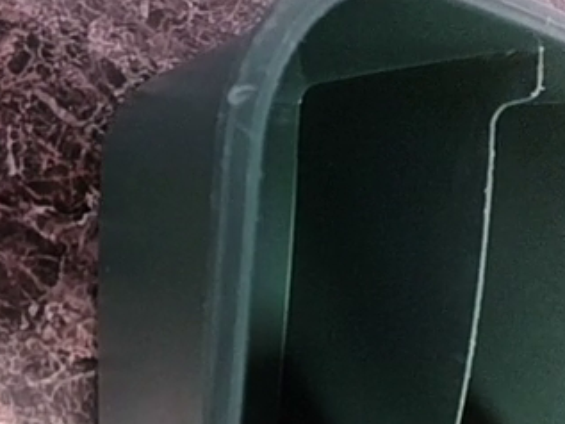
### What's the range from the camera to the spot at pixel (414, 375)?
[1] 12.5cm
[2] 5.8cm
[1] 12.5cm

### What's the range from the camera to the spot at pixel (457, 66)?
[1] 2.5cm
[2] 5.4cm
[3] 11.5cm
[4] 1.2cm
[3] 11.5cm

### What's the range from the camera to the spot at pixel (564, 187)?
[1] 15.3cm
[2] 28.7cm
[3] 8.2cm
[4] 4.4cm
[1] 15.3cm

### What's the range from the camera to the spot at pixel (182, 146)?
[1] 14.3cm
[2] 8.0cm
[2] 8.0cm

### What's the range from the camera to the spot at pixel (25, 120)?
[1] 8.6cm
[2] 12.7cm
[2] 12.7cm

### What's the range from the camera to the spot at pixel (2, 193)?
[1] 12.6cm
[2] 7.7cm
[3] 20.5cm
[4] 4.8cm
[1] 12.6cm

